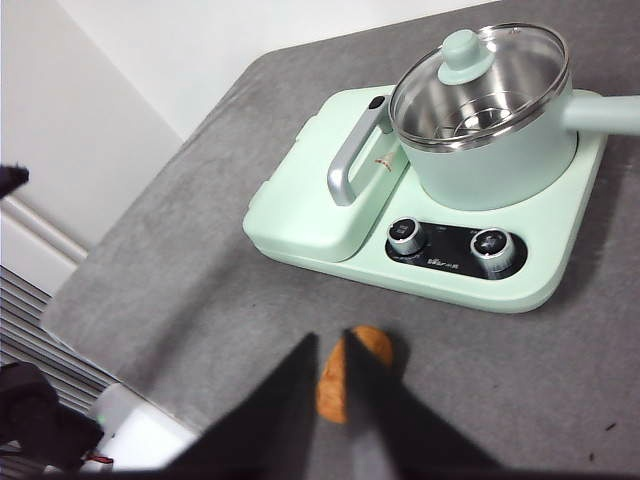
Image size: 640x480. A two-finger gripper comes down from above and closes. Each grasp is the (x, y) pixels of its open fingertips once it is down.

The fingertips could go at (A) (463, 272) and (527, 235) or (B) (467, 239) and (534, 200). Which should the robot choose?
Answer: A

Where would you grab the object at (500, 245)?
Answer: [[463, 263], [528, 242]]

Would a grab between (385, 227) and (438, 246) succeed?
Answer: Yes

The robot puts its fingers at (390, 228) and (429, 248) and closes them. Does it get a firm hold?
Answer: Yes

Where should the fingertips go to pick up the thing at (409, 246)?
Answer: [[382, 225], [437, 254]]

